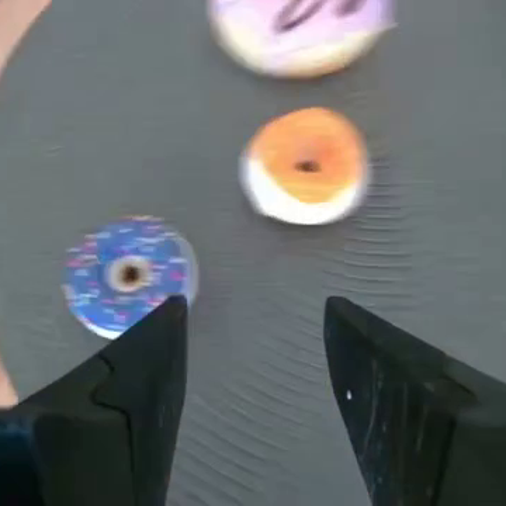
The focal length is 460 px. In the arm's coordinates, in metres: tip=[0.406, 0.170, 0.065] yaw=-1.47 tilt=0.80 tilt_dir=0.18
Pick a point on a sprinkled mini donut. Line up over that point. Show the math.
Sprinkled mini donut: pixel (132, 262)
Spot straight below the gripper: (252, 381)
Error right in the image ≈ -0.043 m
Error up in the image ≈ 0.041 m
Image right, in the arm's axes = (cos(yaw), sin(yaw)) = (cos(-1.47), sin(-1.47)) = (0.101, -0.995)
Image up, in the arm's axes = (-sin(yaw), cos(yaw)) = (0.995, 0.101)
Move = error right × image right + error up × image up = -0.043 × (0.101, -0.995) + 0.041 × (0.995, 0.101) = (0.036, 0.047) m
Goal = tip + move = (0.406, 0.170) + (0.036, 0.047) = (0.442, 0.217) m
Length of the move = √(0.036² + 0.047²) = 0.059 m
Lined up before the move (within 0.02 m)? 0.059 ≥ 0.02, so no
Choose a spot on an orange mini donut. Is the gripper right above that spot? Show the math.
Orange mini donut: pixel (304, 169)
Spot straight below the gripper: (252, 381)
Error right in the image ≈ 0.023 m
Error up in the image ≈ 0.074 m
Image right, in the arm's axes = (cos(yaw), sin(yaw)) = (cos(-1.47), sin(-1.47)) = (0.101, -0.995)
Image up, in the arm's axes = (-sin(yaw), cos(yaw)) = (0.995, 0.101)
Move = error right × image right + error up × image up = 0.023 × (0.101, -0.995) + 0.074 × (0.995, 0.101) = (0.076, -0.015) m
Goal = tip + move = (0.406, 0.170) + (0.076, -0.015) = (0.482, 0.155) m
Length of the move = √(0.076² + (-0.015)²) = 0.077 m
Lined up (within 0.02 m)? 0.077 ≥ 0.02, so no
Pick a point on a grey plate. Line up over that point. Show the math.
Grey plate: pixel (495, 250)
Spot straight below the gripper: (252, 381)
Error right in the image ≈ 0.101 m
Error up in the image ≈ 0.050 m
Image right, in the arm's axes = (cos(yaw), sin(yaw)) = (cos(-1.47), sin(-1.47)) = (0.101, -0.995)
Image up, in the arm's axes = (-sin(yaw), cos(yaw)) = (0.995, 0.101)
Move = error right × image right + error up × image up = 0.101 × (0.101, -0.995) + 0.050 × (0.995, 0.101) = (0.060, -0.095) m
Goal = tip + move = (0.406, 0.170) + (0.060, -0.095) = (0.466, 0.075) m
Length of the move = √(0.060² + (-0.095)²) = 0.112 m
Lined up before the move (within 0.02 m)? 0.112 ≥ 0.02, so no
